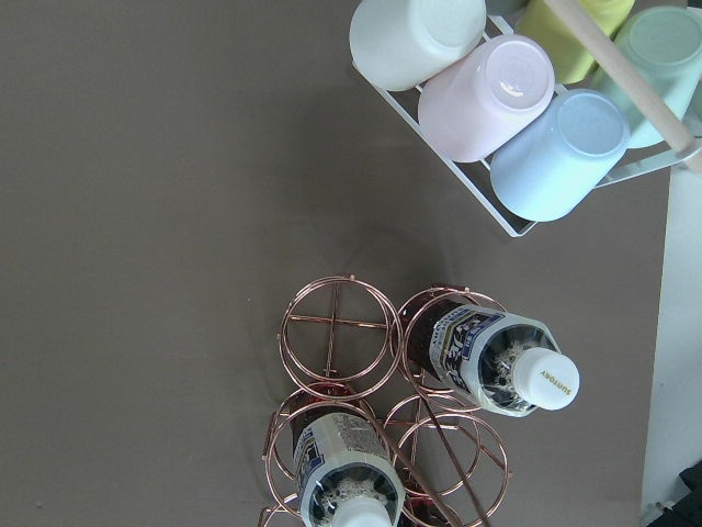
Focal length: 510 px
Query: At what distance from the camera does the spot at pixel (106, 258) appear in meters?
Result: 0.459 m
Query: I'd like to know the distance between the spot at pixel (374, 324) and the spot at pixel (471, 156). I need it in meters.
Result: 0.176 m
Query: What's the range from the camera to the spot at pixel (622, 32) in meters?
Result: 0.361 m
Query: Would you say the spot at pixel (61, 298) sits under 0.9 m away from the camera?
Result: yes
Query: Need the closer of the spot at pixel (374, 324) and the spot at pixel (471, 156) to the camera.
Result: the spot at pixel (471, 156)
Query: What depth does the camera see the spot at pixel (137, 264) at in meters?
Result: 0.461 m
